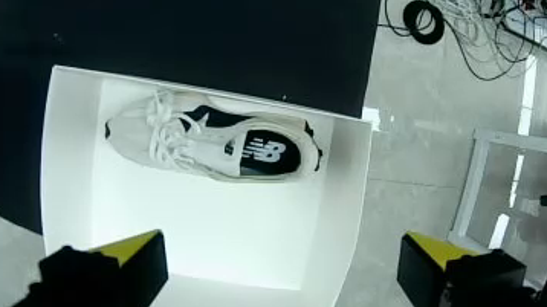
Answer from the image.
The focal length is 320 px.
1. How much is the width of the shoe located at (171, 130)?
Roughly 84 mm.
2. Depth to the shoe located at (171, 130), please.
Roughly 383 mm.
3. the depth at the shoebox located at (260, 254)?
Roughly 481 mm.
